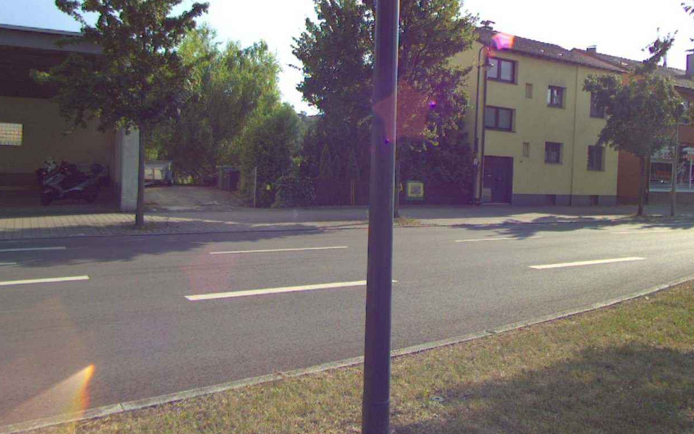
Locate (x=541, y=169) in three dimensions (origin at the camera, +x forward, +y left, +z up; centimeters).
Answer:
(2798, -975, 231)

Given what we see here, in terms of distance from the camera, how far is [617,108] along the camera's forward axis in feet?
75.8

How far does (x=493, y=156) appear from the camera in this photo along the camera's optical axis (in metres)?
26.5

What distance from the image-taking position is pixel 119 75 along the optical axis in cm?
1305

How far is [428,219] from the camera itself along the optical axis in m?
17.7

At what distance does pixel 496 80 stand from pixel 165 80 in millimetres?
16586

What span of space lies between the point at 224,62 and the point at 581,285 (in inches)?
992

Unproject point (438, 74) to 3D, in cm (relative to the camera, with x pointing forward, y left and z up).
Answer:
(1831, -305, 457)

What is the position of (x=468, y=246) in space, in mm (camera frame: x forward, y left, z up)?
(11720, -2536, -573)

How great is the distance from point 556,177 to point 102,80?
2276cm

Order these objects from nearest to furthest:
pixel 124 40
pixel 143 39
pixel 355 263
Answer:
pixel 355 263 → pixel 124 40 → pixel 143 39

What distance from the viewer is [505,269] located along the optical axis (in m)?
8.89

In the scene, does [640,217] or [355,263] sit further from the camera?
[640,217]

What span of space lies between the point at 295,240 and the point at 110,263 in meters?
4.20

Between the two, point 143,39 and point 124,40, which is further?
point 143,39

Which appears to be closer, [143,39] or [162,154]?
[143,39]

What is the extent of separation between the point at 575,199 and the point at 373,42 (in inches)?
1158

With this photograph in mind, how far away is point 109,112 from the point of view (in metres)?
13.2

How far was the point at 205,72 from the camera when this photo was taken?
28028 mm

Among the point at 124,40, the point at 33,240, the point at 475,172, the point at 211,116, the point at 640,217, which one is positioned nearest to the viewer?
the point at 33,240

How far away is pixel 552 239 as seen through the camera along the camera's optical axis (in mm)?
13297

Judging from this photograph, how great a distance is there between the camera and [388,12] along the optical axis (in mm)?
2597

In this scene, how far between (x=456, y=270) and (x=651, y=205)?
24.7 meters
